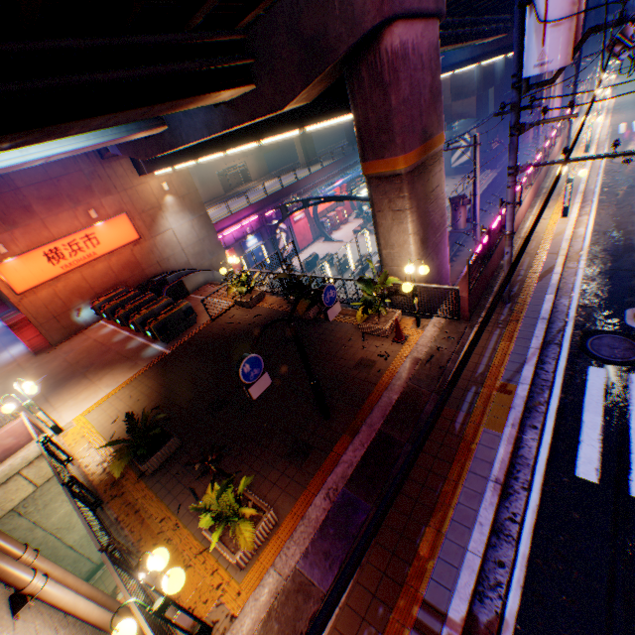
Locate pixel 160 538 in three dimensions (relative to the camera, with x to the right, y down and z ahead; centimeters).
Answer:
(-337, 473, 680)

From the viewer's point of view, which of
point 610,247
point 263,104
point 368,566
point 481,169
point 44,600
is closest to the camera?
point 44,600

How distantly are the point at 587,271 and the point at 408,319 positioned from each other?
6461 millimetres

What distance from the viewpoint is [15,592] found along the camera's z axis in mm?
3992

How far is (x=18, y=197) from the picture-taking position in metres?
15.3

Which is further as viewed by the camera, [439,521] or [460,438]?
[460,438]

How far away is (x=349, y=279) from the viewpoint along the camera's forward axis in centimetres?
1165

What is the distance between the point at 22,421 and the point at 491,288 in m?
16.5

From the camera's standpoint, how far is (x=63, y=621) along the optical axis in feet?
14.7

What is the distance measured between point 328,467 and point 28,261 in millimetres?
18066

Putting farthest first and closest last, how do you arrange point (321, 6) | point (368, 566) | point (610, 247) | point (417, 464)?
point (610, 247) > point (321, 6) > point (417, 464) > point (368, 566)

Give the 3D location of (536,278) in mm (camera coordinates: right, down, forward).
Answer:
(7601, -1362, 11031)

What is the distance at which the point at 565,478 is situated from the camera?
238 inches

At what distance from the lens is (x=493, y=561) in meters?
5.32

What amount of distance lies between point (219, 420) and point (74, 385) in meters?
8.23

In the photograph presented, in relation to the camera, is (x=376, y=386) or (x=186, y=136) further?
(x=186, y=136)

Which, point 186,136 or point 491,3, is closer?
point 186,136

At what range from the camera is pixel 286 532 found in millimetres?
6203

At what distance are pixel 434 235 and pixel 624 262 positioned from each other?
6.44 m

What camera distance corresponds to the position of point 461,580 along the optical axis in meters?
5.07

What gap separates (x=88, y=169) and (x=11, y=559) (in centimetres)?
1941

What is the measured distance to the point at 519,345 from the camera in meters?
8.75

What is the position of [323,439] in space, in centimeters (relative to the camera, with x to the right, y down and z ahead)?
(16, 297, 776)
